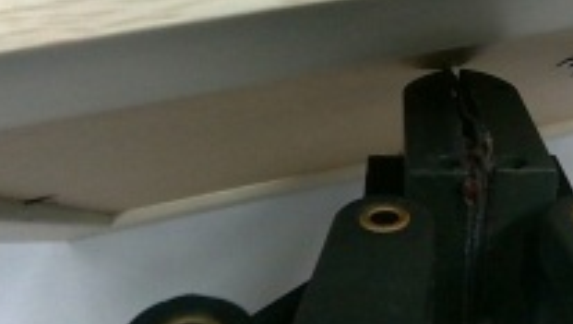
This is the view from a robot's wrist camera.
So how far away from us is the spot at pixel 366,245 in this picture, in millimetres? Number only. 69
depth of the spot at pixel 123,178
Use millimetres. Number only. 192
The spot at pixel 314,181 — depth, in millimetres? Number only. 249
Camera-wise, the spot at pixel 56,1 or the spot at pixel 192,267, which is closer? spot at pixel 56,1
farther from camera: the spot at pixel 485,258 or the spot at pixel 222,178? spot at pixel 222,178
